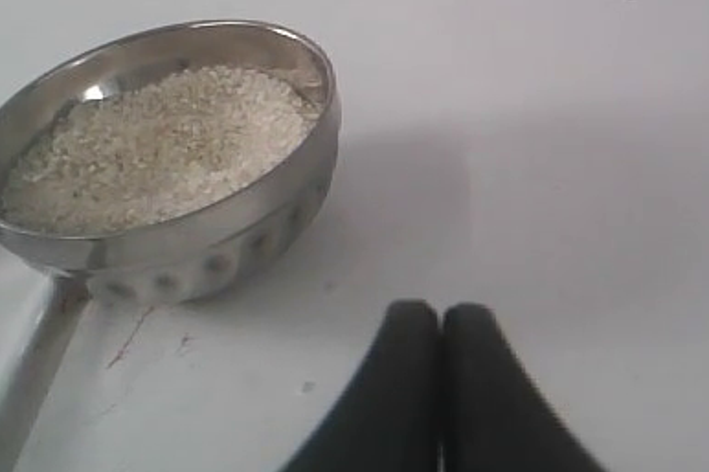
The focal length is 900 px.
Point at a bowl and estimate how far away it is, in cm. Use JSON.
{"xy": [186, 258], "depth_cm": 31.5}
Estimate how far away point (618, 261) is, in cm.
35.2
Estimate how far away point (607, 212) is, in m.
0.375
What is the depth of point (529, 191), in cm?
39.2
